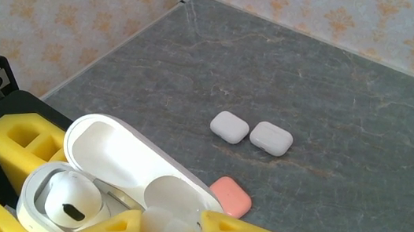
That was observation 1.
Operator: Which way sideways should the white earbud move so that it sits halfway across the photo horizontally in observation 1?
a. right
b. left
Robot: a
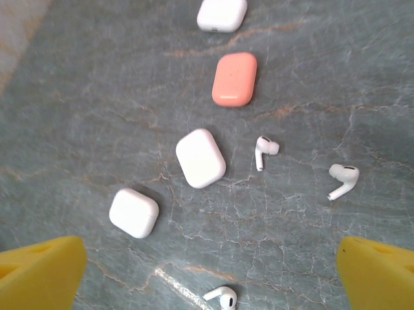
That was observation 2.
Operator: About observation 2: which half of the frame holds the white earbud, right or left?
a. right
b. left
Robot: a
